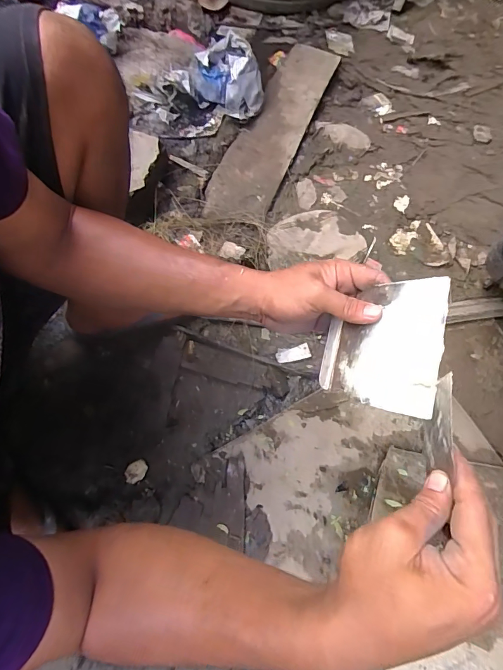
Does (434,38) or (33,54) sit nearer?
(33,54)

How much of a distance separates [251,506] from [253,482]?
0.039 m

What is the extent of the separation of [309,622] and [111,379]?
1.907 feet

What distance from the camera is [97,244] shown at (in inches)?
15.52

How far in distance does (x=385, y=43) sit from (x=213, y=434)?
4.395 ft

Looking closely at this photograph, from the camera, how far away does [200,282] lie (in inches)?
15.75

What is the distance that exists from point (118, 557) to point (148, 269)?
27.0cm

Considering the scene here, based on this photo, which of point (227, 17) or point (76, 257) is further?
point (227, 17)

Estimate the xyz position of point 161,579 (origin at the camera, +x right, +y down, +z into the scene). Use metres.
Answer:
(-0.073, 0.199, 0.310)

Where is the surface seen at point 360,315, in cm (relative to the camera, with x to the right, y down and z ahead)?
(10.3, -1.9, 35.9)

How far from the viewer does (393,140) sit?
1.051 metres

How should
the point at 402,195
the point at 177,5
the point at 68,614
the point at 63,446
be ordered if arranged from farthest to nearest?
1. the point at 177,5
2. the point at 402,195
3. the point at 63,446
4. the point at 68,614

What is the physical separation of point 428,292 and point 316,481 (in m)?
0.456

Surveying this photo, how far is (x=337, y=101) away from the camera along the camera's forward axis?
1108 millimetres

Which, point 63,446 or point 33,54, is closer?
point 33,54

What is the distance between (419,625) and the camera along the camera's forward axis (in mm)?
218

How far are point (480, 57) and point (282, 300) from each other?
139.9cm

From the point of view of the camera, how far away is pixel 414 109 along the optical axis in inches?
43.43

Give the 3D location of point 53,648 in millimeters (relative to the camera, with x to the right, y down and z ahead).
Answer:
(-151, 239, 291)

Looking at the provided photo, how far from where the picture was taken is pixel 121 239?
405 millimetres

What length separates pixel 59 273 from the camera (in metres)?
0.403

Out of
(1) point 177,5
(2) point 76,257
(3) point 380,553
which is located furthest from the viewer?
(1) point 177,5

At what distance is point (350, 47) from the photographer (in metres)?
1.188
